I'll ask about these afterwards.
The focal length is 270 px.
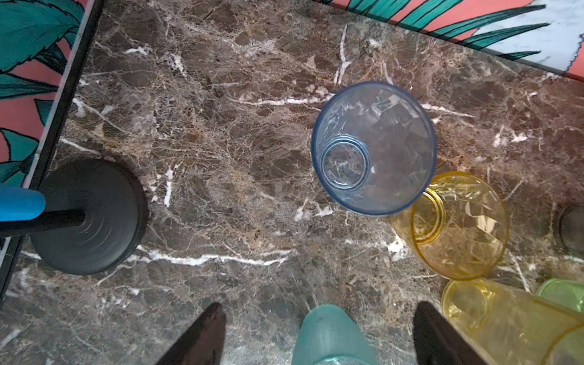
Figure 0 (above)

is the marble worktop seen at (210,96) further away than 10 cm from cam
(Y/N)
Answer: Y.
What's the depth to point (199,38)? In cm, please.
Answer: 32.2
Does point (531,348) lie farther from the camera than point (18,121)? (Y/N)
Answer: N.
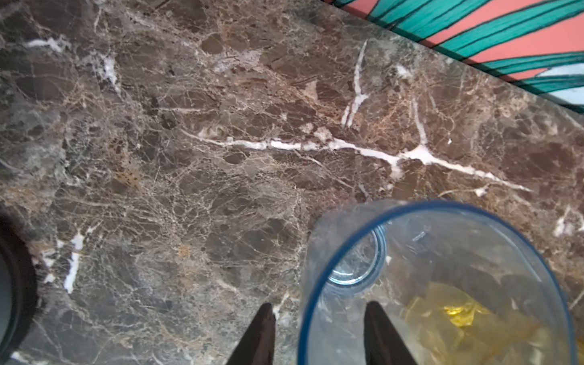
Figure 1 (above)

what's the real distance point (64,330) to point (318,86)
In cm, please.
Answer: 25.0
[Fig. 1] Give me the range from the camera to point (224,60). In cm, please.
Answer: 21.8
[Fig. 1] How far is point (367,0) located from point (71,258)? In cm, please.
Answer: 29.5
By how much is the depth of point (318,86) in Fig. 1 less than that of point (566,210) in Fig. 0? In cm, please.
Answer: 7.3
